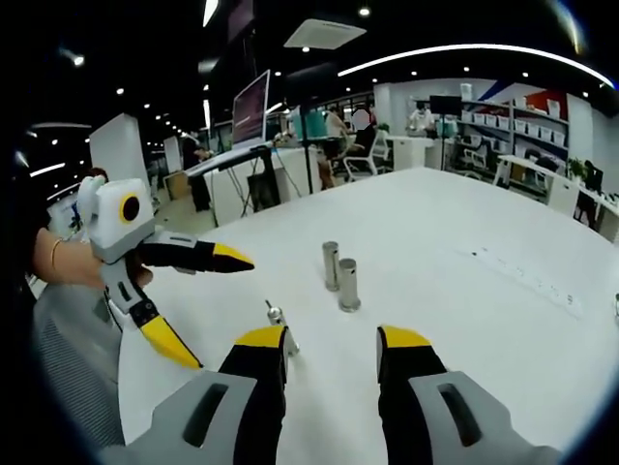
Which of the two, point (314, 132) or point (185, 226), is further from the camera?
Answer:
Point (185, 226) is the more distant one.
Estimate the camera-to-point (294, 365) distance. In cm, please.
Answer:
17 cm, roughly.
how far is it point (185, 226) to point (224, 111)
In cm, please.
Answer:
337 cm or so.
